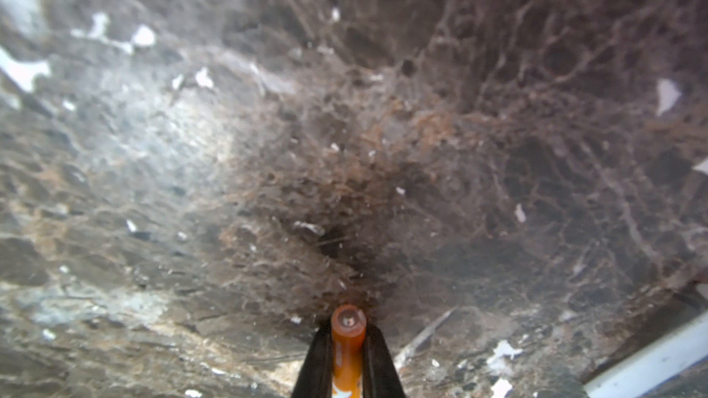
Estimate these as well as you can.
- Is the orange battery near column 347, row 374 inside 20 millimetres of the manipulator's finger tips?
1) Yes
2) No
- 1) Yes
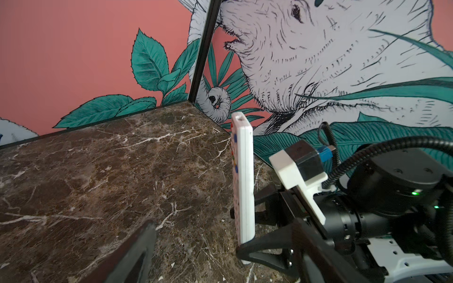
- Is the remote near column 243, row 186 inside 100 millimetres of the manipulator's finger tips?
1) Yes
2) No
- 1) Yes
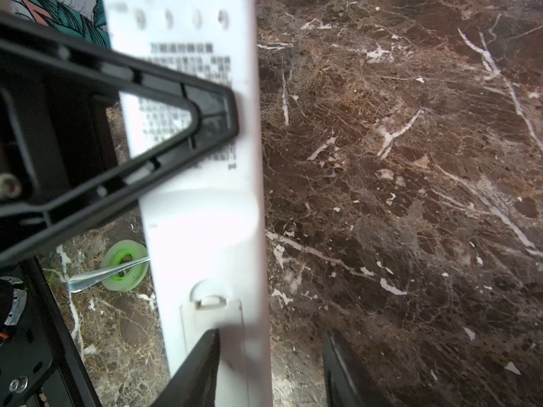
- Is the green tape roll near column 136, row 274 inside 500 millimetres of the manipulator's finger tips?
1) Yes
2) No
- 1) Yes
